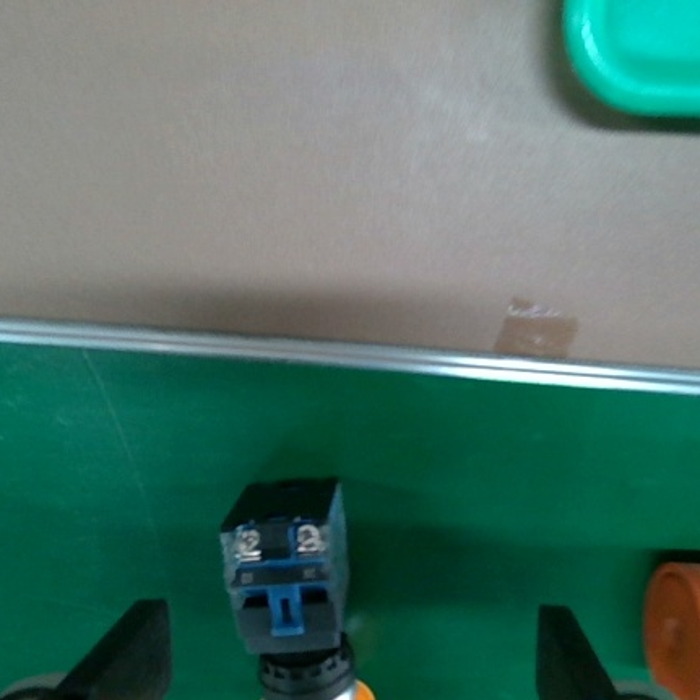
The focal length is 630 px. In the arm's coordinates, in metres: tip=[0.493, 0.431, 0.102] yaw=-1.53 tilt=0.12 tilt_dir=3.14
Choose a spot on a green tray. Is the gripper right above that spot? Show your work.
Green tray: at (665, 57)
Spot straight below the gripper: (366, 548)
Error right in the image ≈ 0.108 m
Error up in the image ≈ 0.160 m
Image right, in the arm's axes = (cos(yaw), sin(yaw)) = (cos(-1.53), sin(-1.53)) = (0.041, -0.999)
Image up, in the arm's axes = (-sin(yaw), cos(yaw)) = (0.999, 0.041)
Move = error right × image right + error up × image up = 0.108 × (0.041, -0.999) + 0.160 × (0.999, 0.041) = (0.164, -0.101) m
Target = tip + move = (0.493, 0.431) + (0.164, -0.101) = (0.657, 0.330) m
Length of the move = √(0.164² + (-0.101)²) = 0.193 m
Lined up (within 0.02 m)? 0.193 ≥ 0.02, so no
